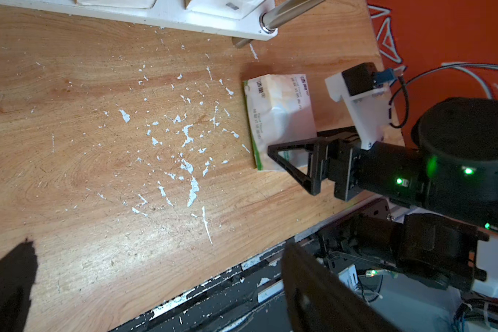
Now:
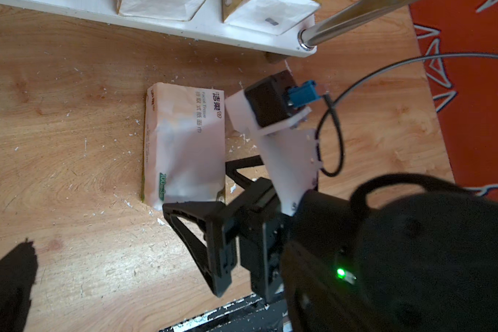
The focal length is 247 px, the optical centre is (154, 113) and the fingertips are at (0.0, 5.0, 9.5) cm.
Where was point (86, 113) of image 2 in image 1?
[52, 108]
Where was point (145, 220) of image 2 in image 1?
[119, 211]
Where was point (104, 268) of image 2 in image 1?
[81, 261]
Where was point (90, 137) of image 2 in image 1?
[57, 132]
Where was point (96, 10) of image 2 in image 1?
[53, 0]
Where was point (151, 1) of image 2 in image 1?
out of view
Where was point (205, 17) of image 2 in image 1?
[167, 3]
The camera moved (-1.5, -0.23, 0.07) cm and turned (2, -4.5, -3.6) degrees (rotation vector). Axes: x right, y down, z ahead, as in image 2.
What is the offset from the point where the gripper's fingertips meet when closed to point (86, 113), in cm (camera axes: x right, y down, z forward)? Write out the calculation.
Same point in image 1: (52, 108)
Lens distortion: small
With the camera's turn undone = (52, 108) rotated by (-2, 4.5, 3.6) degrees = (74, 111)
Parallax in x = 74 − 86 = -12 px
Pixels from centre = 74 − 154 = -80 px
Depth = (focal length × move right − pixels from centre × move ahead) / parallax = (247 × (-1.5) − (-80) × 0.07) / (-12) = (-370.5 − (-5.6)) / (-12) = -364.9 / (-12) = 30.4 cm
Right of the camera = (x − centre x) × depth / focal length = (86 − 154) × 30.4 / 247 = -8.4 cm
Down from the camera = (y − centre y) × depth / focal length = (113 − 113) × 30.4 / 247 = 0.0 cm
From the fingertips = (right, down, depth) − fingertips = (-8.4, 0.0, 30.4) − (0.0, 5.0, 9.5) = (-8.4, -5.0, 20.9) cm
Would closing now pinch that exact spot? no
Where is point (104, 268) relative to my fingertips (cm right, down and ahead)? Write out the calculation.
Same point in image 1: (81, 261)
Lens distortion: small
With the camera's turn undone = (81, 261) rotated by (-2, 4.5, 3.6) degrees = (91, 265)
Parallax in x = 91 − 104 = -13 px
Pixels from centre = 91 − 154 = -63 px
Depth = (focal length × move right − pixels from centre × move ahead) / parallax = (247 × (-1.5) − (-63) × 0.07) / (-13) = (-370.5 − (-4.41)) / (-13) = -366.09 / (-13) = 28.2 cm
Right of the camera ≈ -5.7 cm
Down from the camera ≈ 16.6 cm
From the fingertips = (right, down, depth) − fingertips = (-5.7, 16.6, 28.2) − (0.0, 5.0, 9.5) = (-5.7, 11.6, 18.7) cm
Would closing now pinch that exact spot? no
